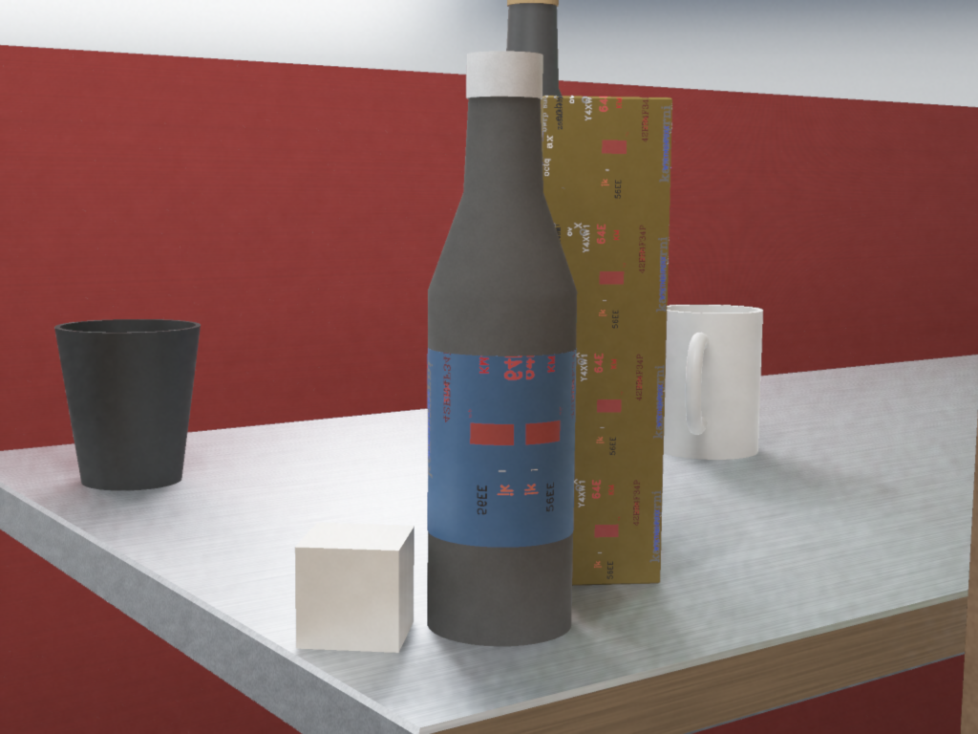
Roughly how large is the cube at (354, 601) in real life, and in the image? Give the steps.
True size ≈ 5.3 cm
Opposite edges: (354, 524), (354, 650)
Size in the image = 650 - 524 = 126 px
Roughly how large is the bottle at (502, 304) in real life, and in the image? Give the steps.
True size ≈ 23.1 cm
Opposite edges: (500, 645), (504, 52)
Size in the image = sqrt((504 - 500)^2 + (645 - 52)^2) = 593 px
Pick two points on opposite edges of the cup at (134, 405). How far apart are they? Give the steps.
True size ≈ 7.0 cm
Opposite edges: (68, 405), (190, 405)
Size in the image = 190 - 68 = 122 px
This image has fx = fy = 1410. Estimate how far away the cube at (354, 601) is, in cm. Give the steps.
Distance from the camera = focal length * true size / size in the image = 1410 * 5.3 / 126 = 59.3 cm
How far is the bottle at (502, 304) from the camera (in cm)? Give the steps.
Distance from the camera = focal length * true size / size in the image = 1410 * 23.1 / 593 = 54.9 cm
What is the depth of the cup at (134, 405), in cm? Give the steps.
Distance from the camera = focal length * true size / size in the image = 1410 * 7.0 / 122 = 80.9 cm
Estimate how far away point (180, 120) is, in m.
1.242
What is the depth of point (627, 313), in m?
0.629
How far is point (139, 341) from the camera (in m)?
0.812
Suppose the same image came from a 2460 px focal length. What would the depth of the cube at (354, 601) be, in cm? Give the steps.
Distance from the camera = focal length * true size / size in the image = 2460 * 5.3 / 126 = 103.5 cm
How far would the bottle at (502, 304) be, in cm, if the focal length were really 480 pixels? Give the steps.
Distance from the camera = focal length * true size / size in the image = 480 * 23.1 / 593 = 18.7 cm
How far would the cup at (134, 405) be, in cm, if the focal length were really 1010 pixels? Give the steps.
Distance from the camera = focal length * true size / size in the image = 1010 * 7.0 / 122 = 58.0 cm
